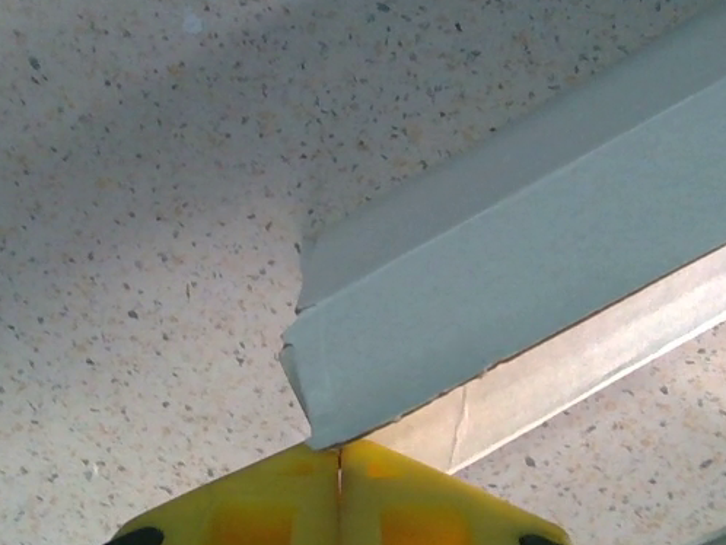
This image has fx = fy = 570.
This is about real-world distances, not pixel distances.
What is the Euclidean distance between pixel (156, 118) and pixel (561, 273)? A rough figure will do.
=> 178 mm
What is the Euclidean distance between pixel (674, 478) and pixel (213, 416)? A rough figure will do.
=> 195 mm
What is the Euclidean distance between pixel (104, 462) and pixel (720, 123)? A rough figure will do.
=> 244 mm
